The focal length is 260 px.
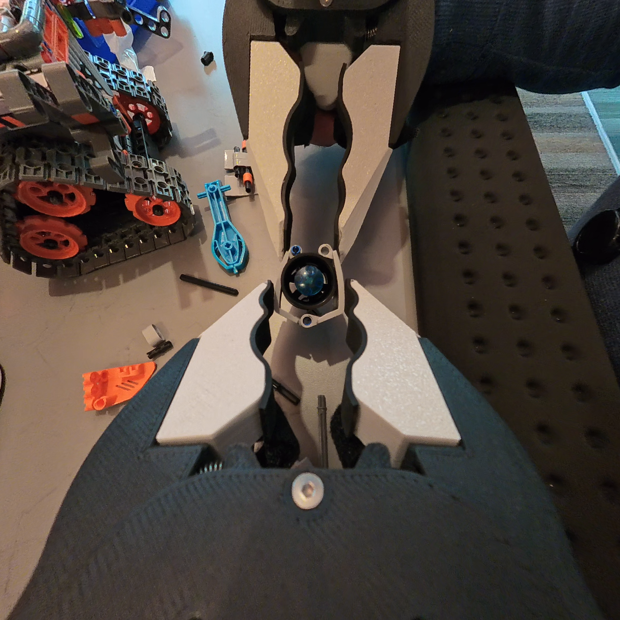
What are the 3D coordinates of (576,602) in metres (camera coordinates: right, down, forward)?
(0.041, 0.045, 0.040)

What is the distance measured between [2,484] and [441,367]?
25.4cm

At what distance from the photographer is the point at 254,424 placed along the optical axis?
0.070m

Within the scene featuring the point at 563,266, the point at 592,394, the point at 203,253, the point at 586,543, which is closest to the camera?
the point at 586,543

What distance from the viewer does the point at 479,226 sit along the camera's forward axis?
175mm

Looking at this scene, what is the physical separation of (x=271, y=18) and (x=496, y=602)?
0.198 m

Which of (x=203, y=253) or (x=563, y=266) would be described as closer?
(x=563, y=266)

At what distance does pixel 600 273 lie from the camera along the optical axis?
0.156 meters

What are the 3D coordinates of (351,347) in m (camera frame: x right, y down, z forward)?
(0.017, 0.016, 0.110)

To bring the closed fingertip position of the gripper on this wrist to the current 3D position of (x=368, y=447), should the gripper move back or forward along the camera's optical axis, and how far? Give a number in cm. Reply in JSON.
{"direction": "back", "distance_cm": 9.2}

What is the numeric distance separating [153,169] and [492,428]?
0.755 ft

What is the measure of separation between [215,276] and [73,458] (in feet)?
0.469

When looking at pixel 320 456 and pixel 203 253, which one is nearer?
pixel 320 456

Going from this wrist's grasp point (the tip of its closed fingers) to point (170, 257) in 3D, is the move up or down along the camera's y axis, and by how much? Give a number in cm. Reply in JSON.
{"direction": "up", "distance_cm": 2.6}

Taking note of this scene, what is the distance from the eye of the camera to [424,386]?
7.4 cm

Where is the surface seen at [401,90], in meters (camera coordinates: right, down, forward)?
(0.042, -0.102, 0.121)

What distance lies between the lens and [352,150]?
0.421ft

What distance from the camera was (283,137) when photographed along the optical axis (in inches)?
5.17

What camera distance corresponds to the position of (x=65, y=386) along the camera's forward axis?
17.6 cm

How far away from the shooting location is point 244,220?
0.711ft

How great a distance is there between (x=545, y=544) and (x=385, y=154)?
143mm

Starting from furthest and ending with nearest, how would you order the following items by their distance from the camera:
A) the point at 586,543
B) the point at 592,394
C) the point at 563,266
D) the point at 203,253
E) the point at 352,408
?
1. the point at 203,253
2. the point at 563,266
3. the point at 592,394
4. the point at 586,543
5. the point at 352,408

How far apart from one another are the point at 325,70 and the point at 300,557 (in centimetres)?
19.2

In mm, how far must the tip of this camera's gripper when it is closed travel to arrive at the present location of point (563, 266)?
158

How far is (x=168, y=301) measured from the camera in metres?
0.194

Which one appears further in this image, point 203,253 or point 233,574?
point 203,253

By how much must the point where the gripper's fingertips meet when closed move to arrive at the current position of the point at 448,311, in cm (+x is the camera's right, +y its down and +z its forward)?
(8.3, 1.7, 0.5)
